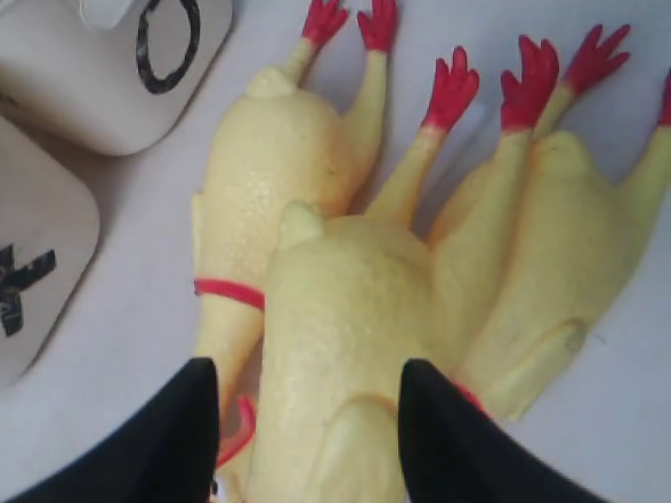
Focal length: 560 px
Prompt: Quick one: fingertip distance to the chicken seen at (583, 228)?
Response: About 16.9 cm from the chicken seen at (583, 228).

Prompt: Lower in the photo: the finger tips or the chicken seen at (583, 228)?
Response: The finger tips are lower in the photo.

